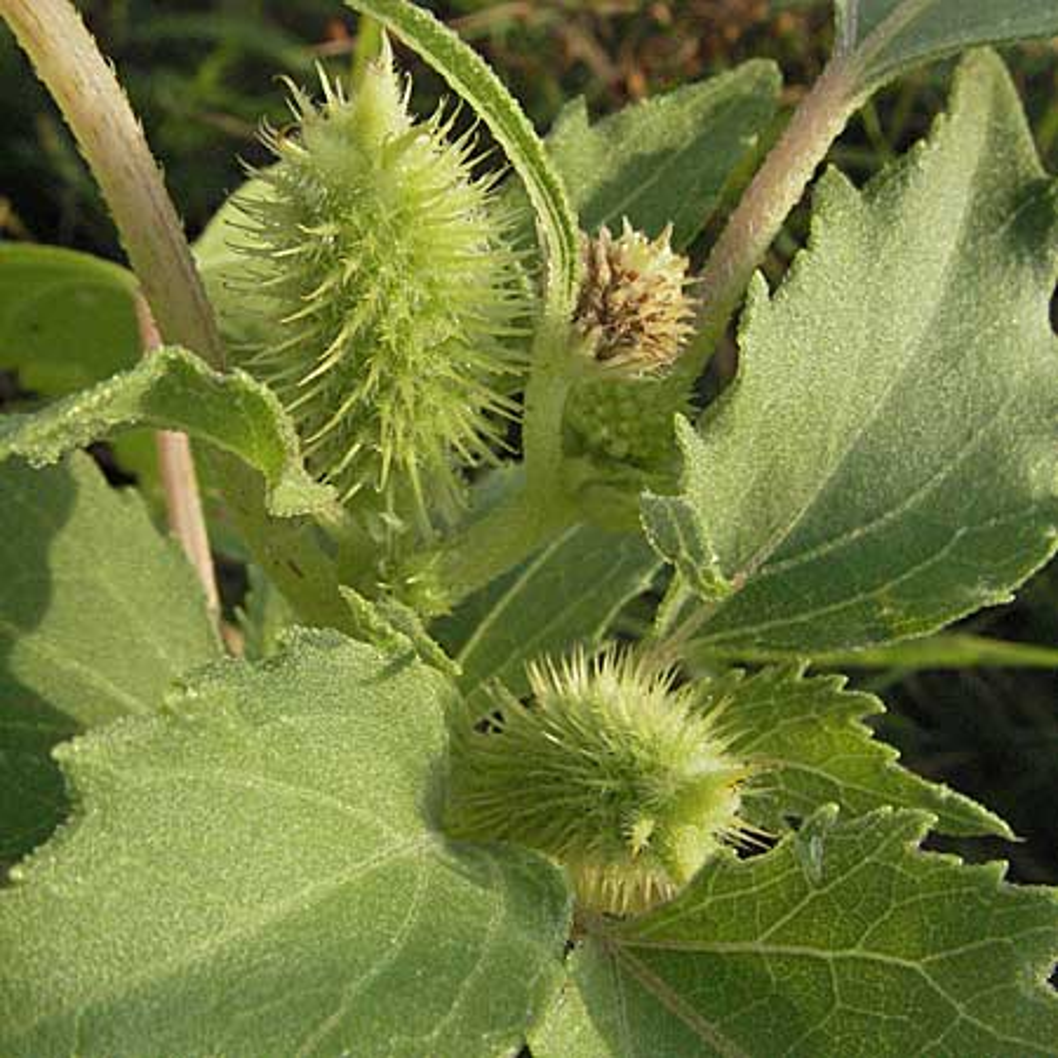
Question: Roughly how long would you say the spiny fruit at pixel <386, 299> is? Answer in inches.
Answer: Looks like 1.0 inches.

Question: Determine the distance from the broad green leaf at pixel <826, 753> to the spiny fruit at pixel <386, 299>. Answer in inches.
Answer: 1.5 inches or so.

